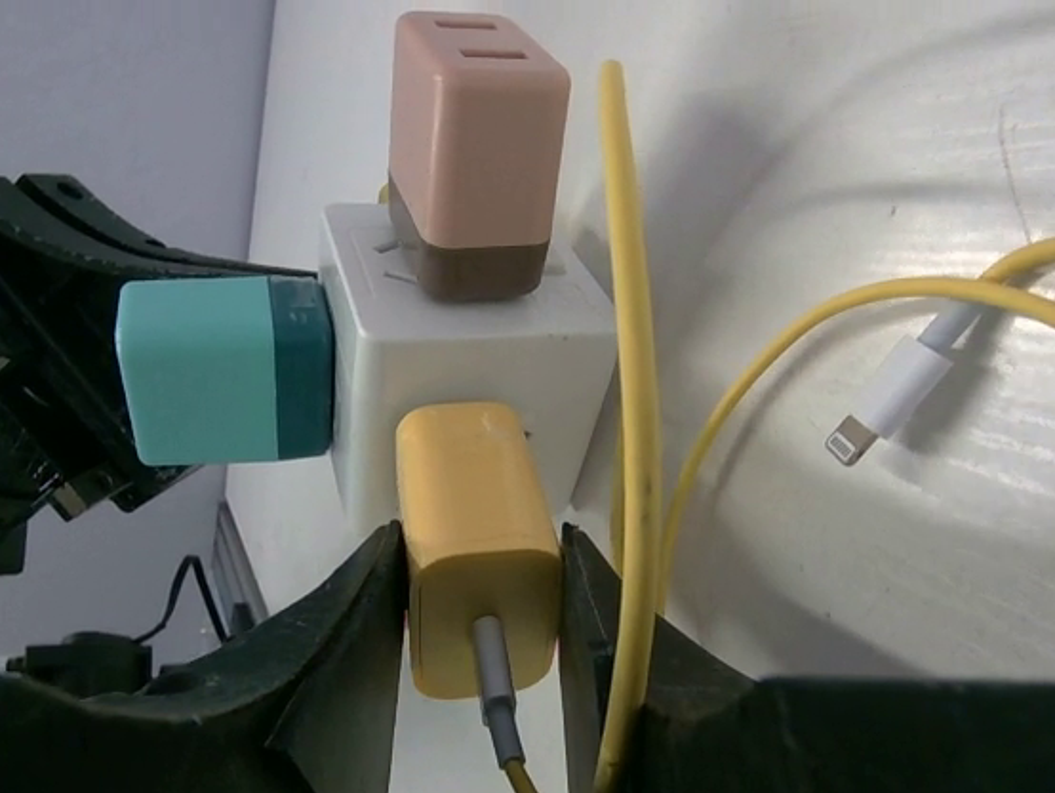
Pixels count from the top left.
closer one? the loose white connector near (857, 435) / the white socket cube near (467, 372)
Tell me briefly.
=> The closer one is the loose white connector.
Any idea how wide the teal plug near (225, 372) is? Tell me briefly.
=> Probably around 0.046 meters.
For this image, determine the depth of the pink plug near (477, 155). Tell me briefly.
=> 0.141 meters.
Give the depth of the yellow plug near (480, 565) relative to the camera. Tell me briefly.
=> About 0.126 meters.
